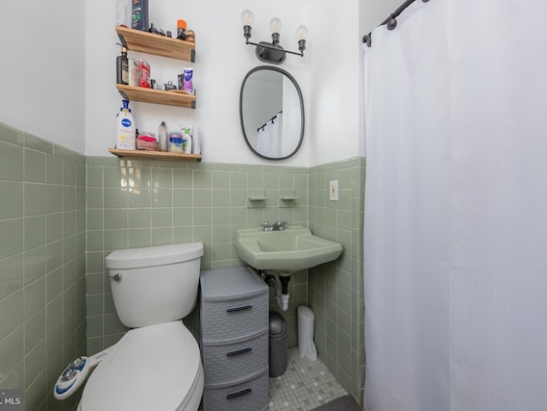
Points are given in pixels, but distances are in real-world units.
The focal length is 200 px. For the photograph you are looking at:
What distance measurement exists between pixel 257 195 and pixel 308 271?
693mm

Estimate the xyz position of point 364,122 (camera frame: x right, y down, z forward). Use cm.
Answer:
(47, -43, 108)

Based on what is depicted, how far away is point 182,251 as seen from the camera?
1067mm

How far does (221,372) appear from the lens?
3.23 ft

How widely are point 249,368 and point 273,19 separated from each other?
2071 millimetres

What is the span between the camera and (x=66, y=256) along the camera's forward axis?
91cm

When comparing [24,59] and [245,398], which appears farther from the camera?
[245,398]

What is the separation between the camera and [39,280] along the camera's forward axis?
73 centimetres

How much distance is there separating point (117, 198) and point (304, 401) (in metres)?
1.53

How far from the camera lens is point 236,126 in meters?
1.38

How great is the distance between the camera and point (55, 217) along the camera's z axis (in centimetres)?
82

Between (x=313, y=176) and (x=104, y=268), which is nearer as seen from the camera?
(x=104, y=268)

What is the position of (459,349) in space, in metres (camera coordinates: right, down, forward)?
(0.60, 0.47, 0.70)

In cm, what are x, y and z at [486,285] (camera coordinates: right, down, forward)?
(64, 24, 64)

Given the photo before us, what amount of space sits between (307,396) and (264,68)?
2067 millimetres

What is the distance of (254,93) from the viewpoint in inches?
56.1

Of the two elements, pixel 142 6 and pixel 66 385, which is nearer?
pixel 66 385

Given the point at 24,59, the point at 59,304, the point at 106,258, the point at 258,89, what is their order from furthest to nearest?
the point at 258,89 → the point at 106,258 → the point at 59,304 → the point at 24,59

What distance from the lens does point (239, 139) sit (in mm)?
1384

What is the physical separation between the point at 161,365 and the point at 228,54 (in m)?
1.71

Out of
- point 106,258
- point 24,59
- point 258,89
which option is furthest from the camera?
point 258,89

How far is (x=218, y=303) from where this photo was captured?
3.23ft

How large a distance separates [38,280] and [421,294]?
147 cm
